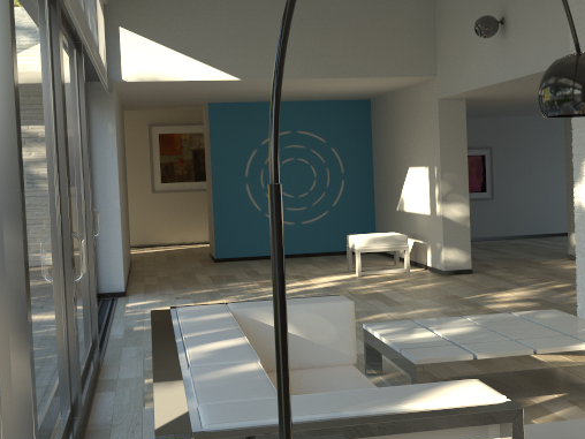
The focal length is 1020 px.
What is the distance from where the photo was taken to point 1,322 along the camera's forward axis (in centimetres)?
310

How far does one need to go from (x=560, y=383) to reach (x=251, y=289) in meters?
5.63

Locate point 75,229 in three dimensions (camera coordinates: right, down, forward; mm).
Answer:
(-1212, 58, 5920)

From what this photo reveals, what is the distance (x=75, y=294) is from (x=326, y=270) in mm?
7646

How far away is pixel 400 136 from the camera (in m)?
12.9

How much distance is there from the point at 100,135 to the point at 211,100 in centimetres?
336

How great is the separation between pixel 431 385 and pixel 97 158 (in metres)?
8.39

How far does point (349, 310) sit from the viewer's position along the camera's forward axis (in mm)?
4448

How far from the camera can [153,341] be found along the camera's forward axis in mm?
3703

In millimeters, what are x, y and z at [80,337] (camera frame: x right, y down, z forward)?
(-1173, 654, 5852)

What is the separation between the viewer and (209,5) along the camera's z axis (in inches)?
423

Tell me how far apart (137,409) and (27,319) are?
2.52m

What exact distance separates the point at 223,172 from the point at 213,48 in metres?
3.68

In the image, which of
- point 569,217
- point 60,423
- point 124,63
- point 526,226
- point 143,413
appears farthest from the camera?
point 526,226

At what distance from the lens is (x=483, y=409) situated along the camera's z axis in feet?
7.89

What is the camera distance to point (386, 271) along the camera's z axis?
11.6 meters

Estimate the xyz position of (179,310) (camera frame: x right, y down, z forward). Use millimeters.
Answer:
(-479, 389, 4441)

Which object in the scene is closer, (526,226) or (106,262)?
(106,262)

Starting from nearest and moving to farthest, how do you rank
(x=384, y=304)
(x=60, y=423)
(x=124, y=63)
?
1. (x=60, y=423)
2. (x=384, y=304)
3. (x=124, y=63)

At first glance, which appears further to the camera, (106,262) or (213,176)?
(213,176)

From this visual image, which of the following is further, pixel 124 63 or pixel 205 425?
pixel 124 63

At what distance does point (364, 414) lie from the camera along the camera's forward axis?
7.99 feet

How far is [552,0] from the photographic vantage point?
783cm
